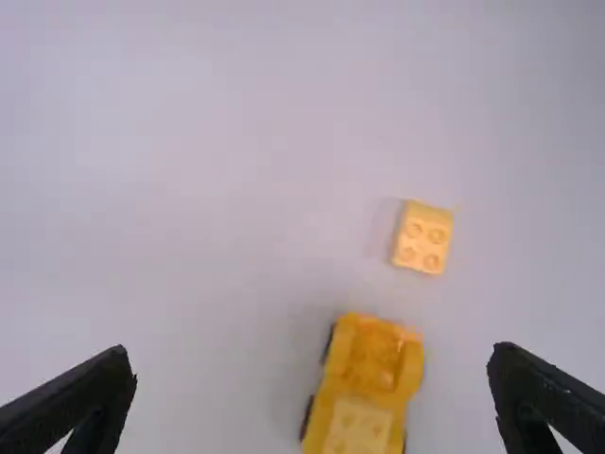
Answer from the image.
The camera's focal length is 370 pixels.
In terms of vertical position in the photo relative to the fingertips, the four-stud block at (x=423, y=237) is further up.
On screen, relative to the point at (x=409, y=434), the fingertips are higher.
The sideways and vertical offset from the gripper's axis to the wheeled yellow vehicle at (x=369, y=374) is 32 mm right and 90 mm down.
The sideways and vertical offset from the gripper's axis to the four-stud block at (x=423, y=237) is 67 mm right and 29 mm down.
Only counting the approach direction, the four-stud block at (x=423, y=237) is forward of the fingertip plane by 128 mm.
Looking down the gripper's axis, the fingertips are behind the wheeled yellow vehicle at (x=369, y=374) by 80 mm.
